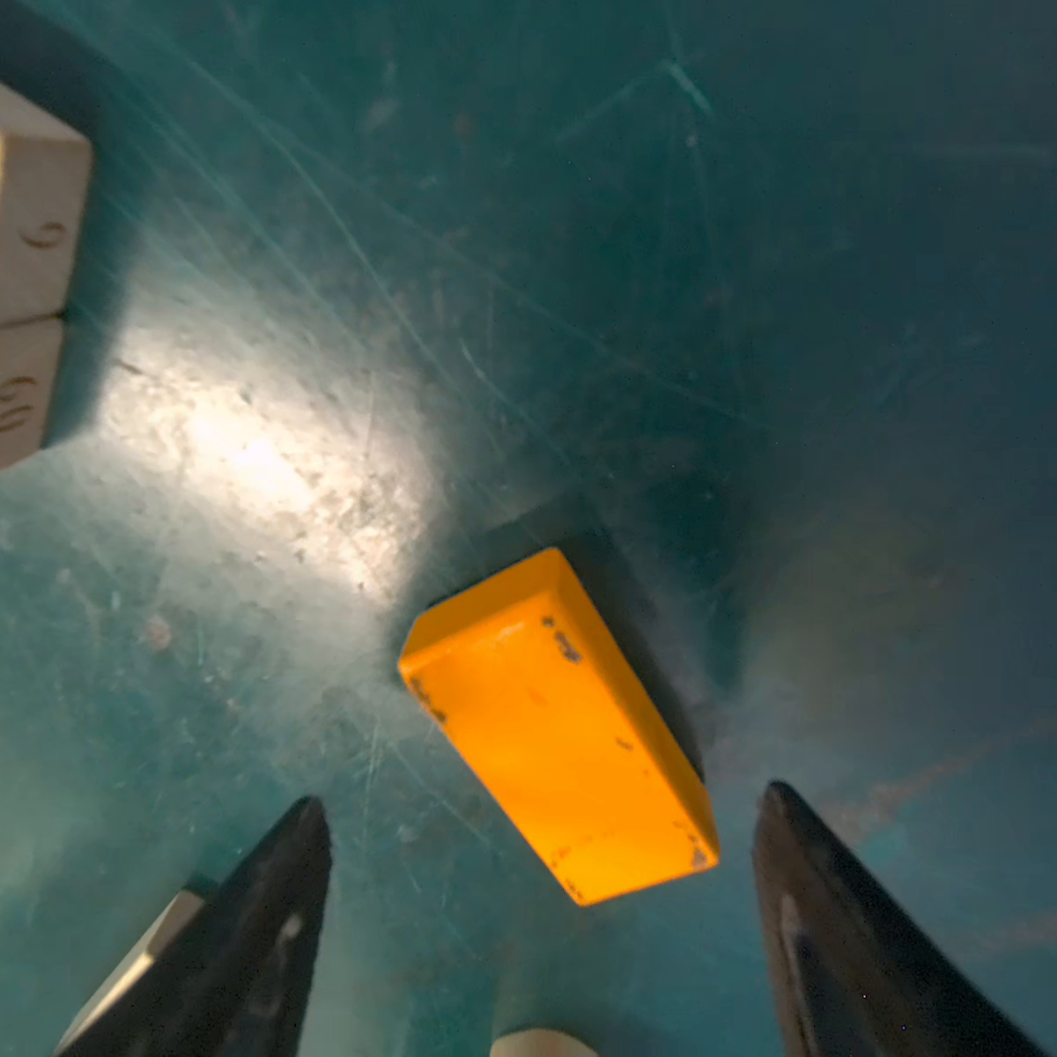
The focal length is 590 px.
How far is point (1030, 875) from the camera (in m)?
0.111
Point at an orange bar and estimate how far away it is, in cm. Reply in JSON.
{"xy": [513, 666], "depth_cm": 8.7}
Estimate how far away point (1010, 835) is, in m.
0.108
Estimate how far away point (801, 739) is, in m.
0.105
